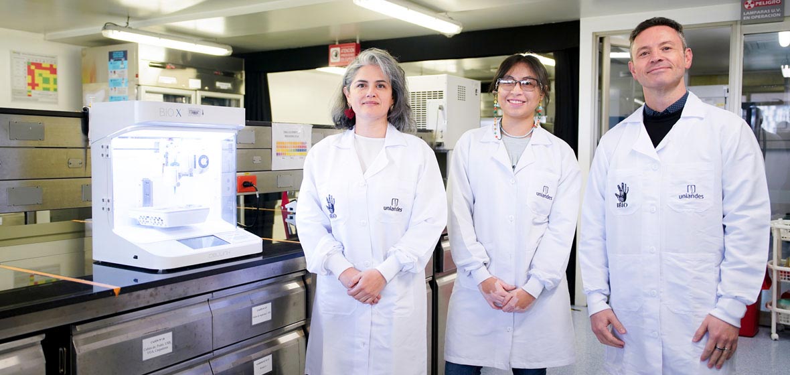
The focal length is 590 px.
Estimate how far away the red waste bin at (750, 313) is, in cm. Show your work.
Endpoints: (760, 293), (756, 334)
Physical span: about 29.2 cm
Span in the image = sqrt((760 - 756)^2 + (334 - 293)^2) = 41 px
Distance from the camera = focal length * physical span / span in the image = 590 * 29.2 / 41 = 420.2 cm
